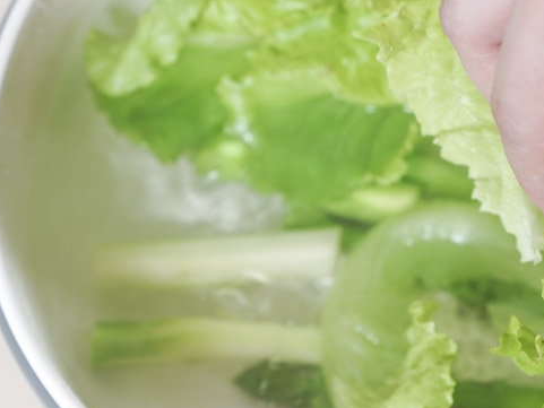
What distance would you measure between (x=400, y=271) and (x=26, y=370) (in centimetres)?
17

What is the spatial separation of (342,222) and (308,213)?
0.06ft

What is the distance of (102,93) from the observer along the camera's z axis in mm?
512

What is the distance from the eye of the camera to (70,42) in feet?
1.70

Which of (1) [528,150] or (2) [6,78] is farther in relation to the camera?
(2) [6,78]

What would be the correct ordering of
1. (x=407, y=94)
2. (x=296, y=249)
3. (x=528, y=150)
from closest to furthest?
1. (x=528, y=150)
2. (x=407, y=94)
3. (x=296, y=249)

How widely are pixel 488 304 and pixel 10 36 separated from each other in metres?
0.24

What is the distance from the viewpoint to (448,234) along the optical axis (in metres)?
0.49

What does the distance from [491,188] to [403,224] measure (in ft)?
0.25

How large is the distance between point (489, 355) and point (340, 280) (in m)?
0.08

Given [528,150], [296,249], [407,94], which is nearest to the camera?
[528,150]

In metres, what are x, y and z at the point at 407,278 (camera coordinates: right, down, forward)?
(0.06, 0.03, 0.49)

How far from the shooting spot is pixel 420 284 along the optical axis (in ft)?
1.60

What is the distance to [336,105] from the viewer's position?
52 cm

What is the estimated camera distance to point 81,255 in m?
0.52

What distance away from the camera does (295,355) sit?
49 cm

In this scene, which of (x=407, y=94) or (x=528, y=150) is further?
(x=407, y=94)

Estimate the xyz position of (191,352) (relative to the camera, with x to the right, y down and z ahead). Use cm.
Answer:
(-4, 7, 50)

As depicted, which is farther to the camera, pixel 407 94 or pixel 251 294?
pixel 251 294

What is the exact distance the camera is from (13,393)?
58 centimetres

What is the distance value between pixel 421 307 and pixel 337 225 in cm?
12

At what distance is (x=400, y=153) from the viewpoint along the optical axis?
50cm

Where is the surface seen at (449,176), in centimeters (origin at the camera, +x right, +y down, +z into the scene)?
(9, -1, 52)
